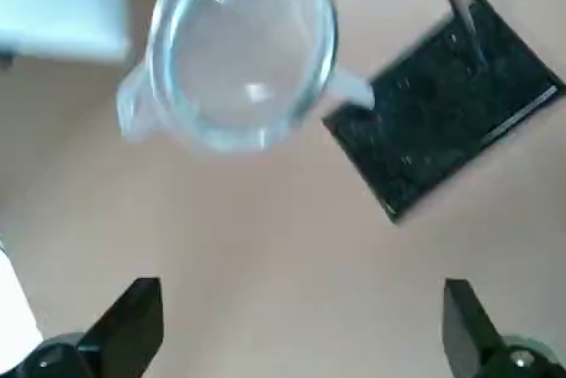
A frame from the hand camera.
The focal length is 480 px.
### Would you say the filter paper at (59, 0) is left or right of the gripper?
Left

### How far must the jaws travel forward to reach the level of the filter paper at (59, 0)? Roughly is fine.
6 centimetres

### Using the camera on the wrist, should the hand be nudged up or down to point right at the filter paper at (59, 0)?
Up

